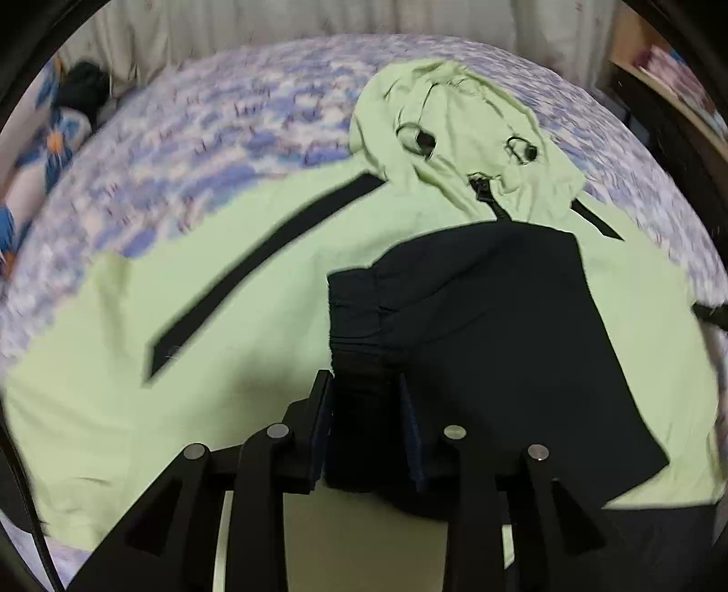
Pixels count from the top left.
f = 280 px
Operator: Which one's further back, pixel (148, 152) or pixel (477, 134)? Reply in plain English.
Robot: Comparing pixel (477, 134) and pixel (148, 152), the more distant object is pixel (148, 152).
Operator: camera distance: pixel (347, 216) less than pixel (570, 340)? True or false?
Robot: false
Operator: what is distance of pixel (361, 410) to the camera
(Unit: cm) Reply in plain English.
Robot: From where the picture was taken, pixel (361, 410) is about 11.6cm away.
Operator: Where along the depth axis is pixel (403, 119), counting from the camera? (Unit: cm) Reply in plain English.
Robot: From where the picture was taken, pixel (403, 119) is about 21.7cm away.
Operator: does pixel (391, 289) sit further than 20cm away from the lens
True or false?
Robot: false
